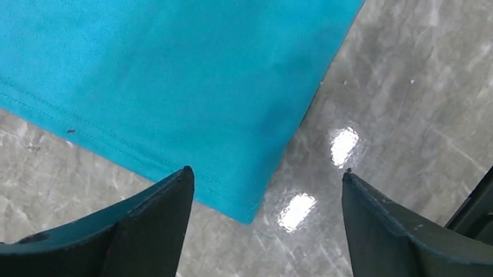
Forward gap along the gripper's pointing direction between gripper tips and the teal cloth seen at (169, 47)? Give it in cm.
10.7 cm
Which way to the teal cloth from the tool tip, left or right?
left
